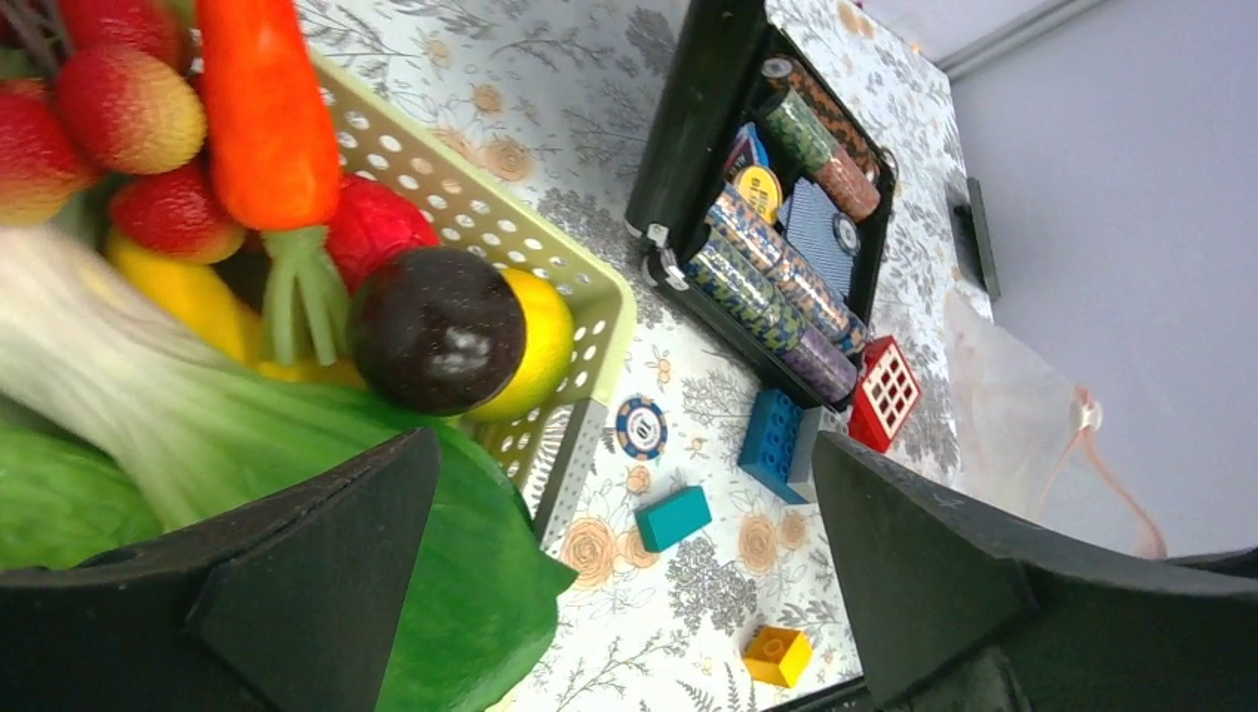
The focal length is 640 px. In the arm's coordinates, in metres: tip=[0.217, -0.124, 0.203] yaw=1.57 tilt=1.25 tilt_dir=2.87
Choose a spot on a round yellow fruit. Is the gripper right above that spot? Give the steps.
Round yellow fruit: pixel (548, 318)
Spot straight below the gripper: (455, 475)
Offset right in the picture ~ 0.049 m
Offset up in the picture ~ 0.076 m
Picture right, in the arm's axes = (cos(yaw), sin(yaw)) = (cos(1.57), sin(1.57)) = (0.001, 1.000)
Picture up, in the arm's axes = (-sin(yaw), cos(yaw)) = (-1.000, 0.001)
Move = offset right * picture right + offset up * picture up = 0.049 * (0.001, 1.000) + 0.076 * (-1.000, 0.001) = (-0.076, 0.049) m
Target = tip + move = (0.217, -0.124) + (-0.076, 0.049) = (0.141, -0.075) m
Length of the move = sqrt((-0.076)**2 + 0.049**2) = 0.090 m
Lined up (within 0.02 m)? 0.090 >= 0.02, so no
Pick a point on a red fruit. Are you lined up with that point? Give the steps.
Red fruit: pixel (168, 214)
Spot straight below the gripper: (455, 475)
Offset right in the picture ~ -0.094 m
Offset up in the picture ~ 0.086 m
Picture right, in the arm's axes = (cos(yaw), sin(yaw)) = (cos(1.57), sin(1.57)) = (0.001, 1.000)
Picture up, in the arm's axes = (-sin(yaw), cos(yaw)) = (-1.000, 0.001)
Move = offset right * picture right + offset up * picture up = -0.094 * (0.001, 1.000) + 0.086 * (-1.000, 0.001) = (-0.086, -0.094) m
Target = tip + move = (0.217, -0.124) + (-0.086, -0.094) = (0.131, -0.218) m
Length of the move = sqrt((-0.086)**2 + (-0.094)**2) = 0.127 m
Lined up (within 0.02 m)? 0.127 >= 0.02, so no
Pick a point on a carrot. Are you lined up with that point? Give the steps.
Carrot: pixel (273, 132)
Spot straight below the gripper: (455, 475)
Offset right in the picture ~ -0.071 m
Offset up in the picture ~ 0.110 m
Picture right, in the arm's axes = (cos(yaw), sin(yaw)) = (cos(1.57), sin(1.57)) = (0.001, 1.000)
Picture up, in the arm's axes = (-sin(yaw), cos(yaw)) = (-1.000, 0.001)
Move = offset right * picture right + offset up * picture up = -0.071 * (0.001, 1.000) + 0.110 * (-1.000, 0.001) = (-0.110, -0.071) m
Target = tip + move = (0.217, -0.124) + (-0.110, -0.071) = (0.107, -0.195) m
Length of the move = sqrt((-0.110)**2 + (-0.071)**2) = 0.131 m
Lined up (within 0.02 m)? 0.131 >= 0.02, so no
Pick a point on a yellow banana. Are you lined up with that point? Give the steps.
Yellow banana: pixel (181, 285)
Spot straight below the gripper: (455, 475)
Offset right in the picture ~ -0.086 m
Offset up in the picture ~ 0.070 m
Picture right, in the arm's axes = (cos(yaw), sin(yaw)) = (cos(1.57), sin(1.57)) = (0.001, 1.000)
Picture up, in the arm's axes = (-sin(yaw), cos(yaw)) = (-1.000, 0.001)
Move = offset right * picture right + offset up * picture up = -0.086 * (0.001, 1.000) + 0.070 * (-1.000, 0.001) = (-0.070, -0.086) m
Target = tip + move = (0.217, -0.124) + (-0.070, -0.086) = (0.147, -0.210) m
Length of the move = sqrt((-0.070)**2 + (-0.086)**2) = 0.111 m
Lined up (within 0.02 m)? 0.111 >= 0.02, so no
